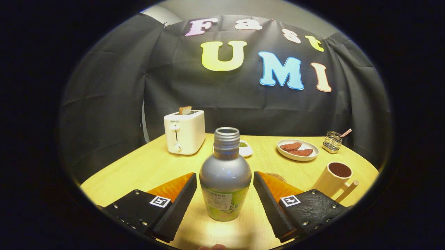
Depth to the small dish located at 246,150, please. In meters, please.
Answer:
0.433 m
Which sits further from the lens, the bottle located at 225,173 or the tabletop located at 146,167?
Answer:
the tabletop
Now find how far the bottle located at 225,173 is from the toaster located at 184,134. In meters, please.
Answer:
0.280 m
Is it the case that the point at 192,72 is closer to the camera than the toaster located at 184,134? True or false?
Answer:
false
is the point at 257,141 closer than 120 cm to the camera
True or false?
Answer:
true
